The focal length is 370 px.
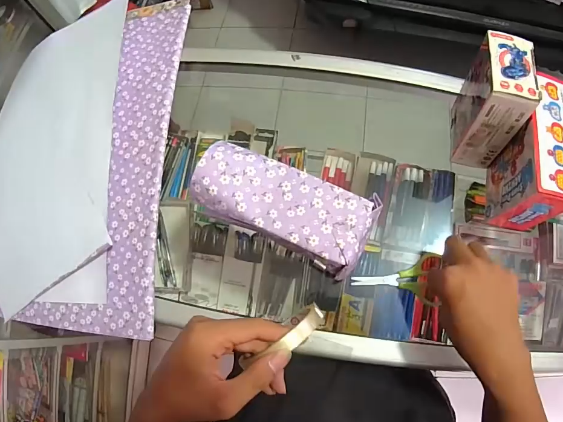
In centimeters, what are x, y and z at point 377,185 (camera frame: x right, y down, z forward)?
(16.9, -4.6, 64.0)

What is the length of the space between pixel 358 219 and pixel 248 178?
11.3 cm

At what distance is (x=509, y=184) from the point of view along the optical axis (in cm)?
33.4

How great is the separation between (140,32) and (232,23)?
143.7 cm

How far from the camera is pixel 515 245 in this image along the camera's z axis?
1.857ft

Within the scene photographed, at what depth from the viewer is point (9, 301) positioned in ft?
1.410

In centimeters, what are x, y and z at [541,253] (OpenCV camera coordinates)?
(47.8, 7.5, 56.0)

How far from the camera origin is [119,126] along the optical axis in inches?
18.92

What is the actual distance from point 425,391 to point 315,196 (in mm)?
257

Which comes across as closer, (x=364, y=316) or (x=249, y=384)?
(x=249, y=384)

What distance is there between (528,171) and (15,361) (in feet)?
4.263

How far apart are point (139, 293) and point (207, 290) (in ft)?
0.667

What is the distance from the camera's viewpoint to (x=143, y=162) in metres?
0.453

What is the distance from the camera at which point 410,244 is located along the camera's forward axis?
0.589 m

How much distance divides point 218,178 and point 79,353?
3.352 feet

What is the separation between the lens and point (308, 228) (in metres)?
0.351

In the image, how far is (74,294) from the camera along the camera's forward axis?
423 mm

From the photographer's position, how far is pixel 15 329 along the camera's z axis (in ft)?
2.645

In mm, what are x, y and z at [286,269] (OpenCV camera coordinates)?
(8, 98, 617)
